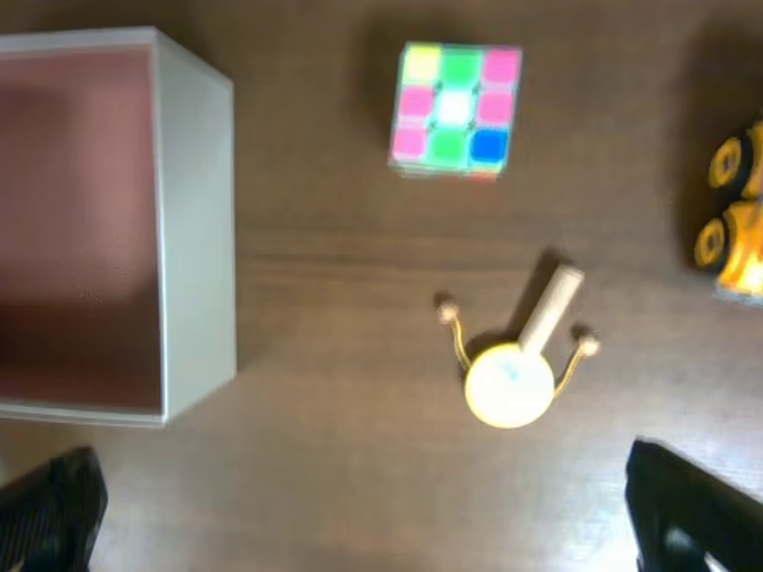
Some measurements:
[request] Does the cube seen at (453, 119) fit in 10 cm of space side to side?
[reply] Yes.
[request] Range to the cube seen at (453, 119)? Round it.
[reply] Around 25 cm.
